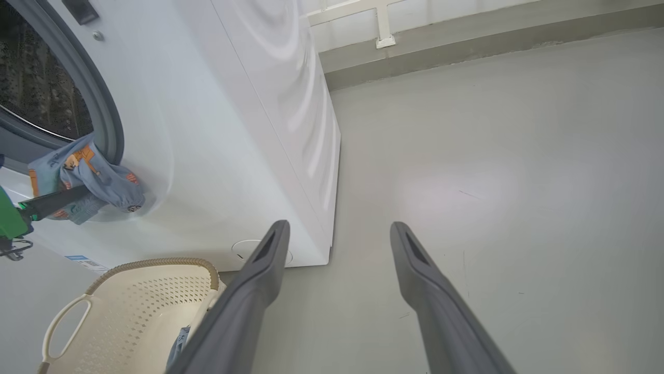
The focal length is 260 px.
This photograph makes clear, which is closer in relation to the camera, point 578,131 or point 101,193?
point 101,193

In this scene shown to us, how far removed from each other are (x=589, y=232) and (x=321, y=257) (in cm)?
42.6

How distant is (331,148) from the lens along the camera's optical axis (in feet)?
1.936

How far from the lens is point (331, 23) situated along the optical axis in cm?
97.9

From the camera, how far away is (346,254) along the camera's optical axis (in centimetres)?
48.8

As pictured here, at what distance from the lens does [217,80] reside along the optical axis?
0.226 metres

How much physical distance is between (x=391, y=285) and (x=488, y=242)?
0.583ft

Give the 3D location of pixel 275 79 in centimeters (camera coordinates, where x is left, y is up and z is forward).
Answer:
(7.2, 13.8, 32.9)

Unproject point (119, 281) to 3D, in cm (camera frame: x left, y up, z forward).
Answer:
(38.8, -17.2, 45.6)

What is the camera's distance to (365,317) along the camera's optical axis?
0.400 m

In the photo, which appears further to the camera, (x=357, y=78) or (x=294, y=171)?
(x=357, y=78)

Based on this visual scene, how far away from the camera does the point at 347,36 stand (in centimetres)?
101.2

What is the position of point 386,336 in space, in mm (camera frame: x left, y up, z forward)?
(-80, -219, 373)

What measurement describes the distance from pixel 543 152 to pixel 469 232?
0.838 feet

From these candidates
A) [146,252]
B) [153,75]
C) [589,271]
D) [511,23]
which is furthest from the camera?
[511,23]

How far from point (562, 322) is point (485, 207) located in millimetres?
205

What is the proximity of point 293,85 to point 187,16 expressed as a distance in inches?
8.01

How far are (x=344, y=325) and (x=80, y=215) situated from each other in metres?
0.419

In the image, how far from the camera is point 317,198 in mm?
443

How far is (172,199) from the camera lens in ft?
1.156

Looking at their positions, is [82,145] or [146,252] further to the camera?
[146,252]

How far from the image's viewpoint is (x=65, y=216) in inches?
13.92

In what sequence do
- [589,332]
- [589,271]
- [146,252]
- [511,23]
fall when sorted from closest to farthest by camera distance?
1. [589,332]
2. [589,271]
3. [146,252]
4. [511,23]
